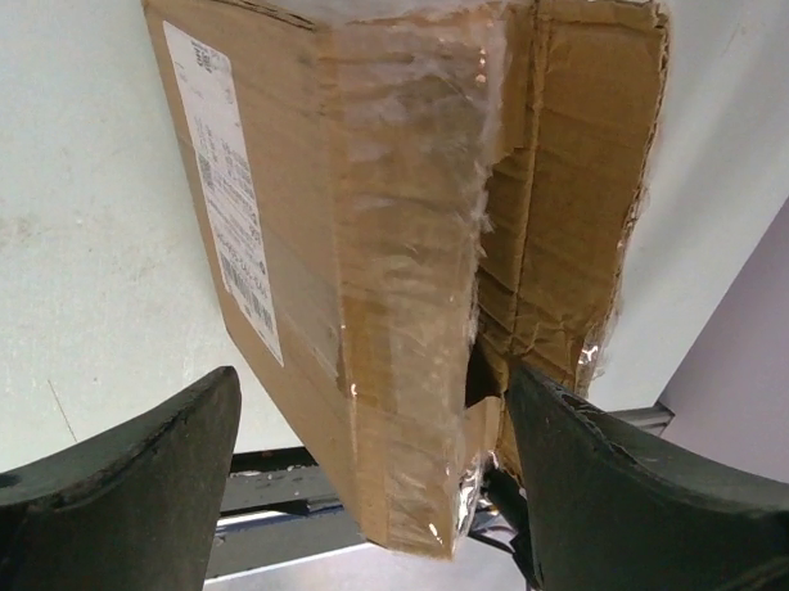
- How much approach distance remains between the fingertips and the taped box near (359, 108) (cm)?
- 3.5 cm.
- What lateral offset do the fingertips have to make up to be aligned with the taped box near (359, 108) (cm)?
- Left by 0.3 cm.
